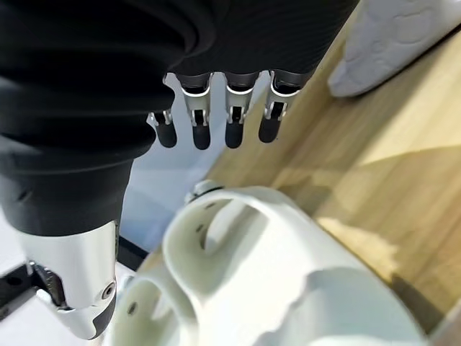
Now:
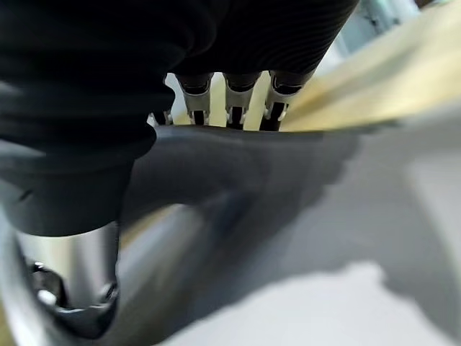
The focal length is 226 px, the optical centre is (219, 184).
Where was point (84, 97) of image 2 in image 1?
on the gripper
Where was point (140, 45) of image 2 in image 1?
on the gripper
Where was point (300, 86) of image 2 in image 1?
on the gripper
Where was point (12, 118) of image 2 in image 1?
on the gripper
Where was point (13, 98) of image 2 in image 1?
on the gripper
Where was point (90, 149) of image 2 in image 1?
on the gripper
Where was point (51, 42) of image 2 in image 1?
on the gripper
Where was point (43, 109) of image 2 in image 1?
on the gripper
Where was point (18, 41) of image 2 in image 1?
on the gripper
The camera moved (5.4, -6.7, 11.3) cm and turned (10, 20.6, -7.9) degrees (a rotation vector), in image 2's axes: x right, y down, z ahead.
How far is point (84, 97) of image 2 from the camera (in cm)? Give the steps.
In image 1: it moves with the camera, so can't triangulate
Estimated depth: about 4.5 cm
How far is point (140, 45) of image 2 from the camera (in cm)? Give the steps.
In image 1: it moves with the camera, so can't triangulate
Estimated depth: about 4.5 cm
